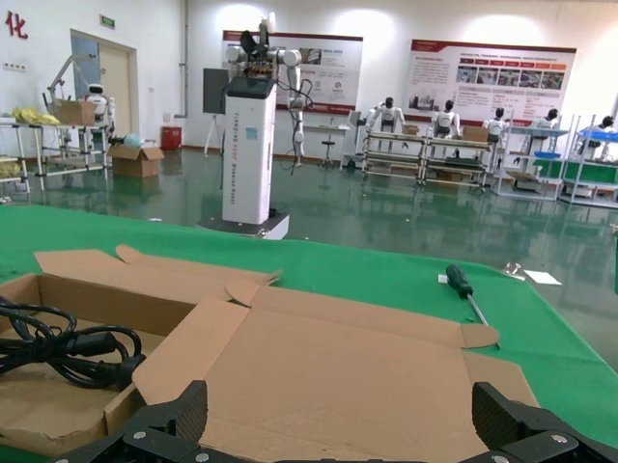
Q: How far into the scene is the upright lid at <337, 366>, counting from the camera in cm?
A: Roughly 35 cm from the viewpoint.
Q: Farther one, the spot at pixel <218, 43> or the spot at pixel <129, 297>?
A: Looks like the spot at pixel <218, 43>.
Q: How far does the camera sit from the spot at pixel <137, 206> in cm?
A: Depth: 384 cm.
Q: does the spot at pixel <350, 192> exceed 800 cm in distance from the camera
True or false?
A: False.
